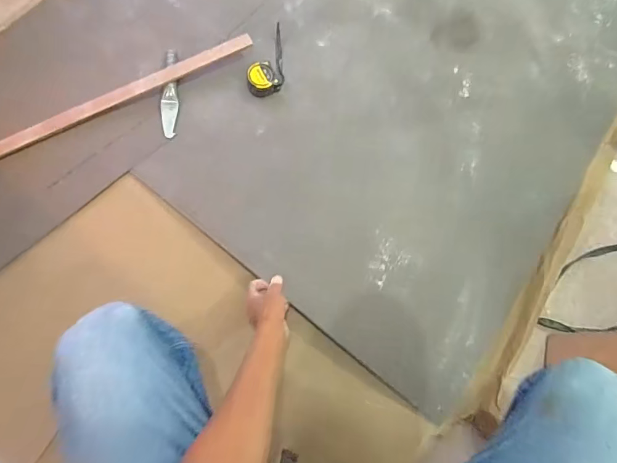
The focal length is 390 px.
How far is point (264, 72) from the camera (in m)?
0.867
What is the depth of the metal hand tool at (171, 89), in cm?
86.0
